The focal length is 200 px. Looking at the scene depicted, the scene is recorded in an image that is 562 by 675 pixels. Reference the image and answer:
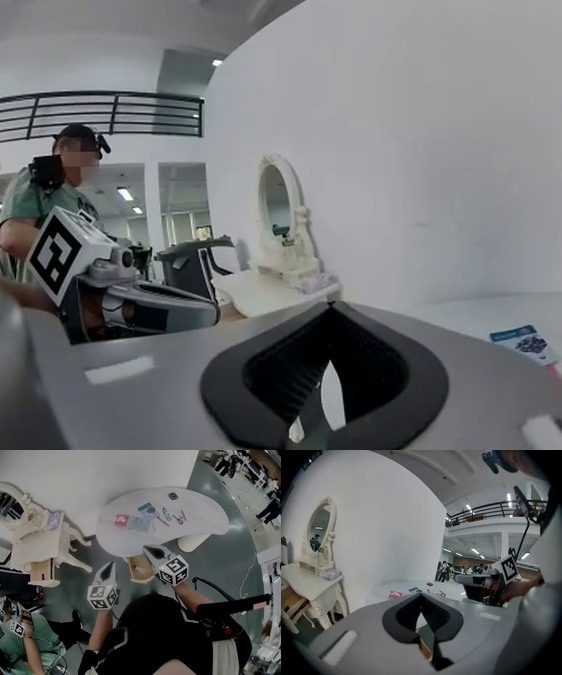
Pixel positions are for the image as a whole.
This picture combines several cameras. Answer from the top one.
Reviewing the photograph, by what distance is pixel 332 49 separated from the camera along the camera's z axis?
2.725 feet

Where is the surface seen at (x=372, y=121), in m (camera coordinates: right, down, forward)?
(0.362, -0.436, 0.722)

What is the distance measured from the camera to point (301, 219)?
1.157 m

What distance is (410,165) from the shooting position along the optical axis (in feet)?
2.006

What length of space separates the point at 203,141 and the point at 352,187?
334.2cm

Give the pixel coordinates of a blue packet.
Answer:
(526, 342)

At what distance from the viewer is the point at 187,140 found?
11.322ft

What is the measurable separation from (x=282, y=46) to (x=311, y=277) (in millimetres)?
1614

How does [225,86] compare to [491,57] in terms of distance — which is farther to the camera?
[225,86]

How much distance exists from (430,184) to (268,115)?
4.210 ft

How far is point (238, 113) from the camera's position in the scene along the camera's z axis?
76.73 inches

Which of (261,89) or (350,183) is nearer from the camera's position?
(350,183)

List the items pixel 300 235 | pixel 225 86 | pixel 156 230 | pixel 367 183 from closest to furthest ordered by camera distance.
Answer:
pixel 367 183, pixel 300 235, pixel 225 86, pixel 156 230

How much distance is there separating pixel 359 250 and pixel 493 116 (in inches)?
29.35

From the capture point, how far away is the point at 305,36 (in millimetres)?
990

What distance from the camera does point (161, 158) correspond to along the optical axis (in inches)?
126.45

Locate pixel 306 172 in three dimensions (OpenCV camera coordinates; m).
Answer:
(0.143, -0.300, 1.133)

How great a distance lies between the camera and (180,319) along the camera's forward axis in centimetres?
18.3
